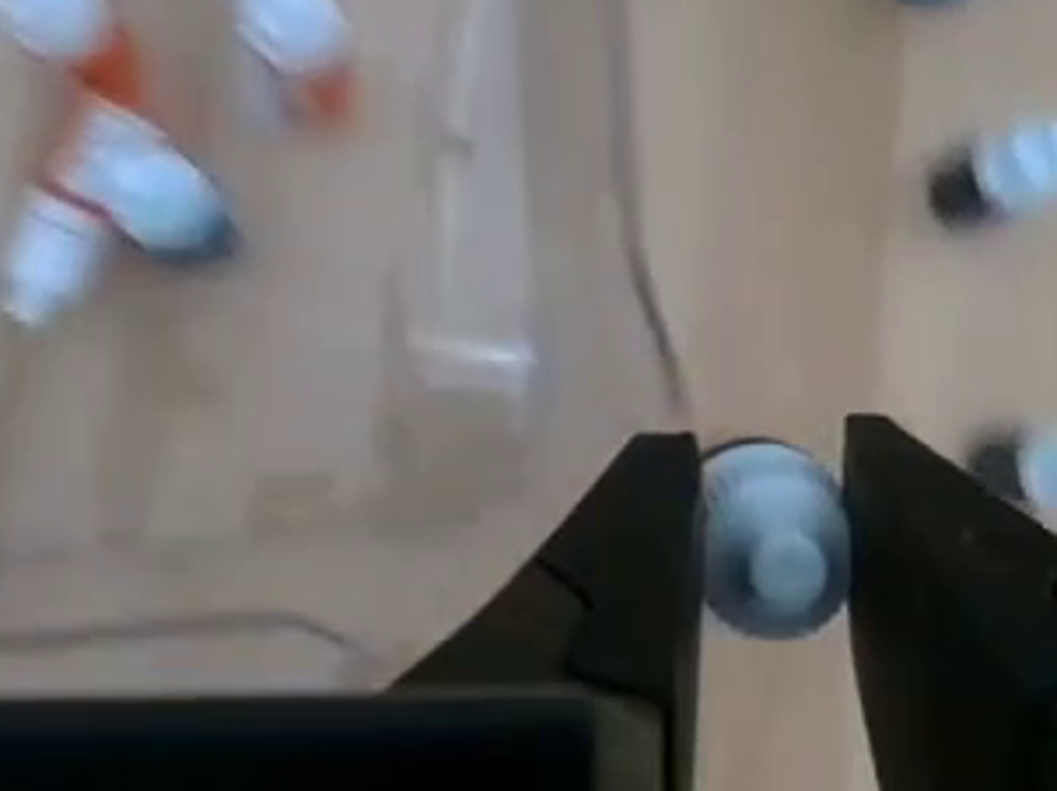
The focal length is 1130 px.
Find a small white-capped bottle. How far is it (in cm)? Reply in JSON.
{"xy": [764, 533], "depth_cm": 9.6}
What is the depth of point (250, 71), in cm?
25.4
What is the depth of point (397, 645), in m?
0.241
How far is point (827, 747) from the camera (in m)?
0.255
